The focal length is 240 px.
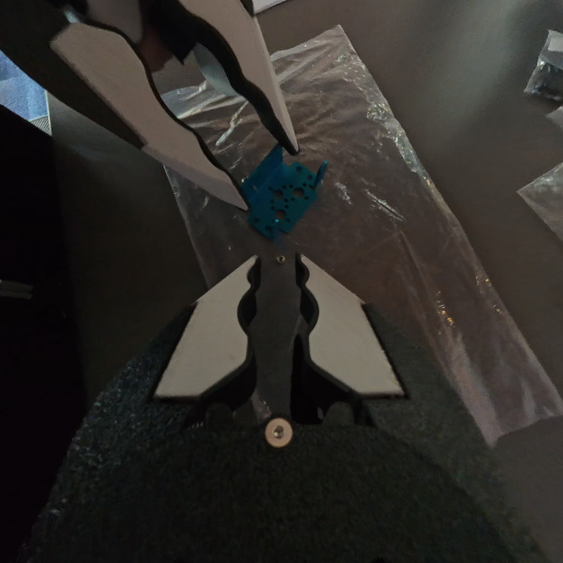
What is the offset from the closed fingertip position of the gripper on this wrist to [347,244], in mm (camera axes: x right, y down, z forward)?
(47, -10, 13)

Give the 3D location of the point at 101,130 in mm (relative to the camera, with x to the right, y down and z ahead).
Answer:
(-148, -124, 194)

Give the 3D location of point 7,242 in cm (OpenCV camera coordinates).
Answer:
(-17.0, -2.4, 14.6)

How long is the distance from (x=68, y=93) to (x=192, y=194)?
3.40 inches

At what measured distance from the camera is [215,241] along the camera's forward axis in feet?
0.563

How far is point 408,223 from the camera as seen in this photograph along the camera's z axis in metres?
0.164

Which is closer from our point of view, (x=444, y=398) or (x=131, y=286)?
(x=444, y=398)

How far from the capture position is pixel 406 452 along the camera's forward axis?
0.048 metres

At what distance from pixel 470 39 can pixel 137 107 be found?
0.824ft

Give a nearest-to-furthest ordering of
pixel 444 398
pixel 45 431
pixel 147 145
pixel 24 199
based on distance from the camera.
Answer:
pixel 444 398, pixel 147 145, pixel 45 431, pixel 24 199

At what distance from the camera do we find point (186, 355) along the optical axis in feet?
0.241

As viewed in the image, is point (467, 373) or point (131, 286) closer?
point (467, 373)

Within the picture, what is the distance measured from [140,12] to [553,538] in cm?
34.8

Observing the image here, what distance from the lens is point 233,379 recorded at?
2.65 inches

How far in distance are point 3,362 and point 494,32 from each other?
0.398m

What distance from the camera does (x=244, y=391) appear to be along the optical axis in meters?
0.074

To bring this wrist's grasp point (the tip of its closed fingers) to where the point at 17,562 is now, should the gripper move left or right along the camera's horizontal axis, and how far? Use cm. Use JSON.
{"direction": "left", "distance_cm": 4.3}

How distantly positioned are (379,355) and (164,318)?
0.145 m

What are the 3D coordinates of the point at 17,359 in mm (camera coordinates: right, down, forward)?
(-150, 44, 134)

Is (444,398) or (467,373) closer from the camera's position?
(444,398)

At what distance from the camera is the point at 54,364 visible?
15.1cm

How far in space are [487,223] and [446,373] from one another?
4.10 inches

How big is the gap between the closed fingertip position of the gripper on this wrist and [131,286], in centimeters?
11.0

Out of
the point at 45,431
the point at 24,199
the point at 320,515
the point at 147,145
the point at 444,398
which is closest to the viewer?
the point at 320,515

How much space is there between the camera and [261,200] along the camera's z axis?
16.8 centimetres

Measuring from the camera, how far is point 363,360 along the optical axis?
7.2 cm

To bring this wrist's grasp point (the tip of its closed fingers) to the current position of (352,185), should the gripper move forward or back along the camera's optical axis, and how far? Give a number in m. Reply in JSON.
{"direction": "forward", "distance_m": 0.019}
